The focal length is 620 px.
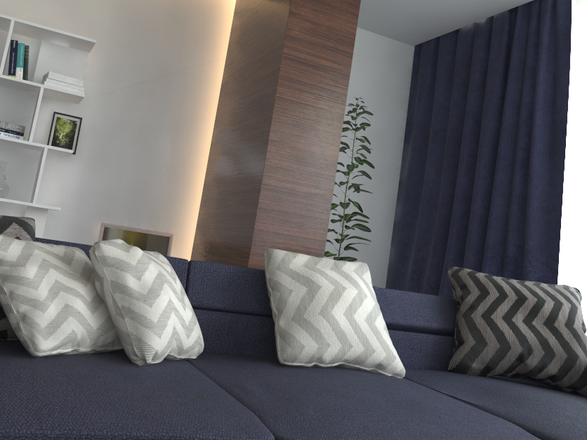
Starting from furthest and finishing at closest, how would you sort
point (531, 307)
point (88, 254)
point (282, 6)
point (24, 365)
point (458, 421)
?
point (282, 6), point (531, 307), point (88, 254), point (458, 421), point (24, 365)

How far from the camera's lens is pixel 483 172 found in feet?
13.7

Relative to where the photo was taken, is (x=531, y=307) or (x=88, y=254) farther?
(x=531, y=307)

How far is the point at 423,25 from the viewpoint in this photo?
4.64 m

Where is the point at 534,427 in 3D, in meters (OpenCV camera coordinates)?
(0.70, 0.59, 1.87)

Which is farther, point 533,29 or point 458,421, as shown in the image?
point 533,29

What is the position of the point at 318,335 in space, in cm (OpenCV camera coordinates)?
(8, 38, 213)

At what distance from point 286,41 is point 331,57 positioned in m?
0.30

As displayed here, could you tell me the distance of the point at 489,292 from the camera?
2.71 metres

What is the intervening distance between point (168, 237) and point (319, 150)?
1.40 metres

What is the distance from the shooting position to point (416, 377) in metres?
2.40

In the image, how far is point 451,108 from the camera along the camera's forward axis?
456 cm

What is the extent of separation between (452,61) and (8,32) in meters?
3.13

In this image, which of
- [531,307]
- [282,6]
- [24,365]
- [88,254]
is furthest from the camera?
[282,6]

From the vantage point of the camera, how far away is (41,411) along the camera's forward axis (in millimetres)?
1240

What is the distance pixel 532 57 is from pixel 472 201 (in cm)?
101

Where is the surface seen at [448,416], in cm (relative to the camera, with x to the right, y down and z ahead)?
(43, 54, 179)

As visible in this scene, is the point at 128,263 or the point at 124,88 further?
the point at 124,88

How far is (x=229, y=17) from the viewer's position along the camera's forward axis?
4.52 metres

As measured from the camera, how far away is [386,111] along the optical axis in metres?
5.01

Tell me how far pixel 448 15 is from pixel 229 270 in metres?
2.99

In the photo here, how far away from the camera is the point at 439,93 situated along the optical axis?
15.5ft

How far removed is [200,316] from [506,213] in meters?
2.47
